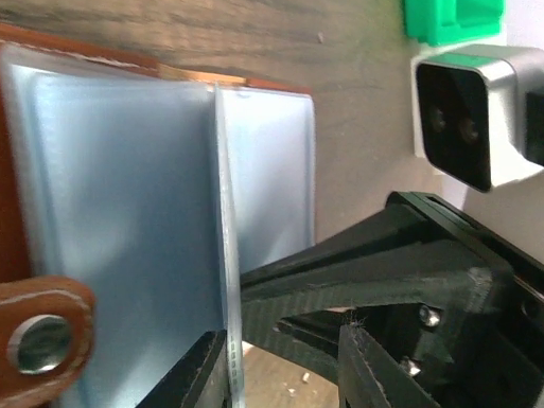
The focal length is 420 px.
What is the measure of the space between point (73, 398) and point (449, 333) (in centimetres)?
10.7

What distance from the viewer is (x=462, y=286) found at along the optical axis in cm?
12.3

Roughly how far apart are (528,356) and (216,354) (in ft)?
0.317

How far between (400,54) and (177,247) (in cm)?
32.7

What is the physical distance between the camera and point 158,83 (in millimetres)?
112

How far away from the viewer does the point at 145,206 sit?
0.343ft

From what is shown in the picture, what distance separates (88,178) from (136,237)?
0.019 metres

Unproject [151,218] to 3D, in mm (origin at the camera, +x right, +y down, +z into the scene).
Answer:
(-31, 4, 106)

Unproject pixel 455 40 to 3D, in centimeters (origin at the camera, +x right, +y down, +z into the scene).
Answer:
(16.1, -14.3, 35.8)

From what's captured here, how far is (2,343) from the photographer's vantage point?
0.075 metres

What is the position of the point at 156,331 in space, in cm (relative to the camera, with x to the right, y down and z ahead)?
(-3.0, 3.3, 10.9)

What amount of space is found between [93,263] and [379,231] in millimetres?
97

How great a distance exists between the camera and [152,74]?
0.393 ft

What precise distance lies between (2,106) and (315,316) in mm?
117

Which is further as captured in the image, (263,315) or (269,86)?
(269,86)

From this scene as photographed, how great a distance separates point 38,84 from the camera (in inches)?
3.22

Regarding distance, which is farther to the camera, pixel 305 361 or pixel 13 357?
pixel 305 361

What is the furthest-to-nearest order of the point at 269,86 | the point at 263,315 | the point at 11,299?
the point at 269,86, the point at 263,315, the point at 11,299

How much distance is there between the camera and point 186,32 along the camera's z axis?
131 millimetres

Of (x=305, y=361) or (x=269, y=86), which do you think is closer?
(x=305, y=361)

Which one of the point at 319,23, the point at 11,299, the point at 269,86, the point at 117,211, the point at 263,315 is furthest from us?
the point at 319,23

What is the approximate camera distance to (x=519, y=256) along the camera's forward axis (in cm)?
13.4

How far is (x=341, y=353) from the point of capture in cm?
8.7
